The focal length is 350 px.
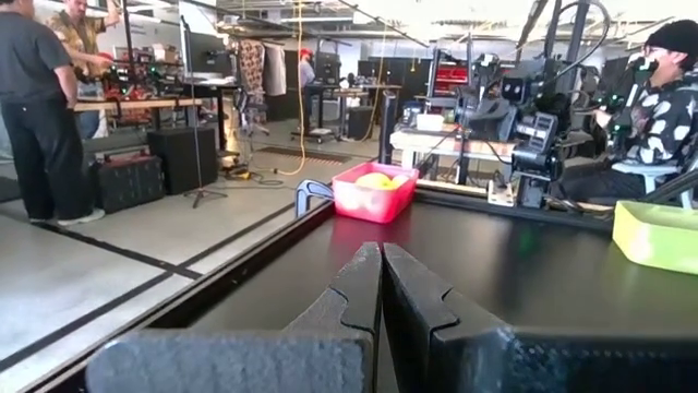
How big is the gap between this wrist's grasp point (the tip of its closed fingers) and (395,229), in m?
0.516

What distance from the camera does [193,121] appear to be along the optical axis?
11.694 ft

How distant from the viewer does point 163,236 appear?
2.423 metres

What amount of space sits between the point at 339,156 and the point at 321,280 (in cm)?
433.0

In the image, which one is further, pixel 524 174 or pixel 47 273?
pixel 47 273

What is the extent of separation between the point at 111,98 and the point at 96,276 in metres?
1.818

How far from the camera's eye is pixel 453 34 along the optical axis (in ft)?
14.157

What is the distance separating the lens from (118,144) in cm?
302.9

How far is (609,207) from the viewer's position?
28.94 inches

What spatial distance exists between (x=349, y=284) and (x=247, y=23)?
552.5cm

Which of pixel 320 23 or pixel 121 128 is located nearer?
pixel 121 128

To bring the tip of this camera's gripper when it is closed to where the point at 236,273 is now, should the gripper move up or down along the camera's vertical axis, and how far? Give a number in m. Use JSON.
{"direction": "down", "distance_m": 0.073}

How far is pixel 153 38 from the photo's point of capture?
396.9cm

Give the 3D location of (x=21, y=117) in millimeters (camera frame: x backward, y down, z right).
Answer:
(-2288, -536, -2157)

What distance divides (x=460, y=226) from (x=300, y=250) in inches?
11.80

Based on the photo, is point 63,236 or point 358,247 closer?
point 358,247

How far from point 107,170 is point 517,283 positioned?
3.052 metres

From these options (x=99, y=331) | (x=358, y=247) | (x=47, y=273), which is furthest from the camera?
(x=47, y=273)

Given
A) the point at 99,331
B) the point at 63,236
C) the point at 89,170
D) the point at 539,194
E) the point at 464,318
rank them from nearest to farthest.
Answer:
the point at 464,318, the point at 539,194, the point at 99,331, the point at 63,236, the point at 89,170

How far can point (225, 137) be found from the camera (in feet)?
14.151

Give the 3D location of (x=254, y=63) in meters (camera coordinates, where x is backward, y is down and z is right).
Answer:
(-4.760, -1.831, -1.306)

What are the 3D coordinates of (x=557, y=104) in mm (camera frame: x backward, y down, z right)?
(-598, -162, 353)

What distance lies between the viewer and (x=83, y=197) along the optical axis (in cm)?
255.2

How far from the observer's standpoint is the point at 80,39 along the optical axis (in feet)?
9.997

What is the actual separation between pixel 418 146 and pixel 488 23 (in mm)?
3177

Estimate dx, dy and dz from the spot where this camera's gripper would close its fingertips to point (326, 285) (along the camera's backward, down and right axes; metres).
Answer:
(-0.334, 0.089, -0.041)

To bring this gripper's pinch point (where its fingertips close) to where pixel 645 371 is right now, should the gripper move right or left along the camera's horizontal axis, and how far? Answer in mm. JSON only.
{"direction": "right", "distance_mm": 20}
